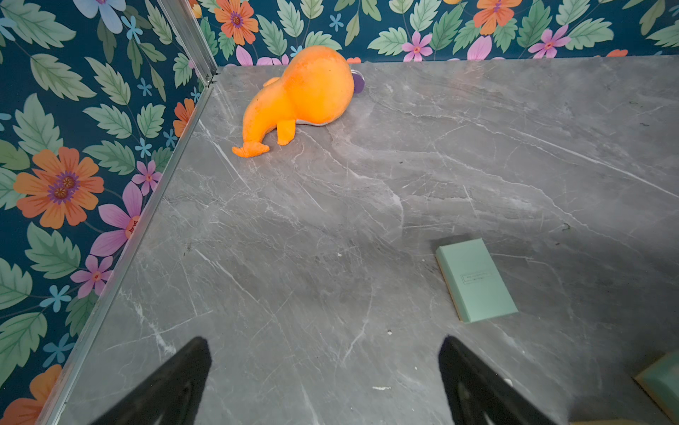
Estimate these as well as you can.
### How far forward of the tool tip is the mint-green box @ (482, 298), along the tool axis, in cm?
12.7 cm or so.

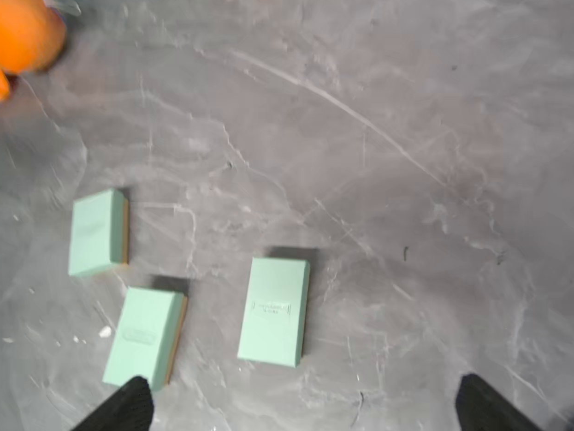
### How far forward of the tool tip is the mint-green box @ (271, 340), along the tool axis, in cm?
12.4 cm or so.

